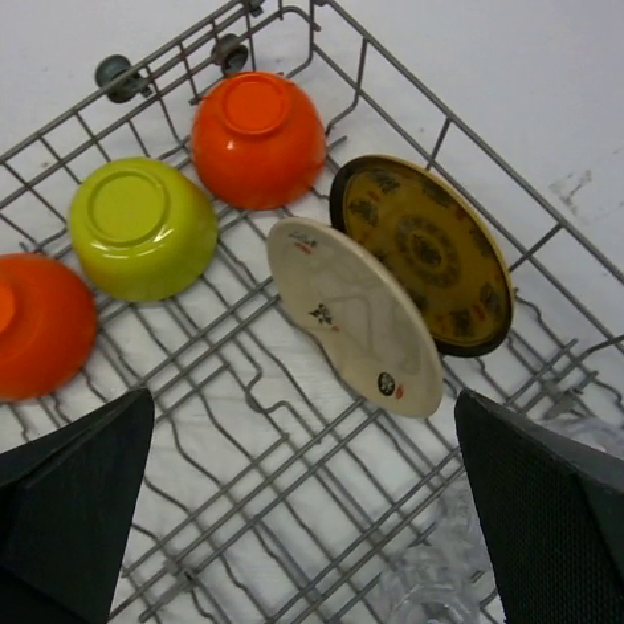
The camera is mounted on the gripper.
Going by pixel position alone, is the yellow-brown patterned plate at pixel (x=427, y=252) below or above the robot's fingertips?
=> In the picture, the yellow-brown patterned plate at pixel (x=427, y=252) is above the robot's fingertips.
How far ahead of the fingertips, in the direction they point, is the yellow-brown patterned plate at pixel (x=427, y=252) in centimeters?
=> That'd be 17.0 cm.
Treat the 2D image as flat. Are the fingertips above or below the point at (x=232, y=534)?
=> The fingertips appear above the point at (x=232, y=534) in the 2D image.
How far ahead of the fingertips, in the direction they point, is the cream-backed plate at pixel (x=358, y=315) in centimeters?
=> That'd be 14.4 cm.
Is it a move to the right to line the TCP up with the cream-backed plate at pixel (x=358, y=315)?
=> Yes
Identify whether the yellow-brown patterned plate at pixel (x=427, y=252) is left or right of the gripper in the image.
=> Right!
